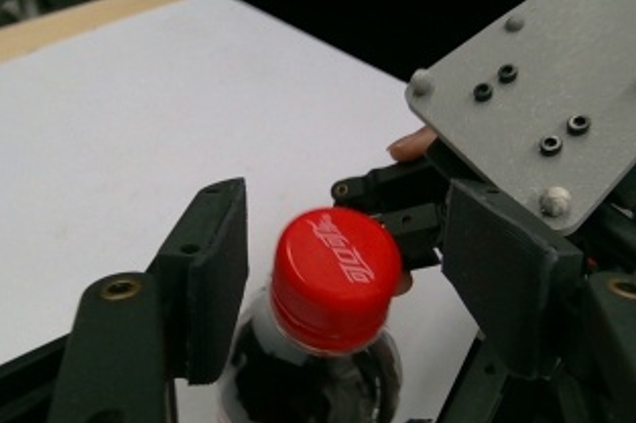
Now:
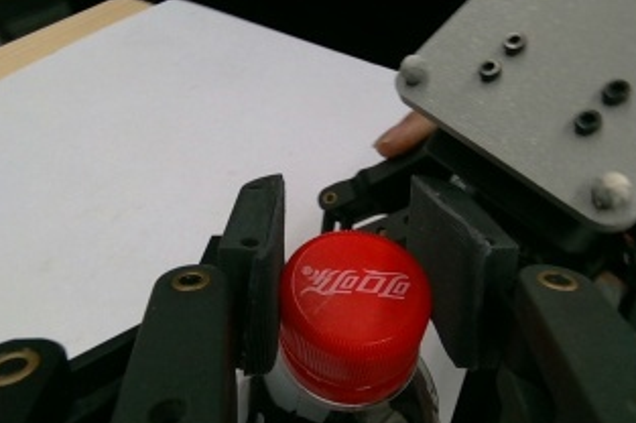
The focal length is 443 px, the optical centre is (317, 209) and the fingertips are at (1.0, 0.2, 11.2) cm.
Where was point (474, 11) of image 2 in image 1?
[483, 41]
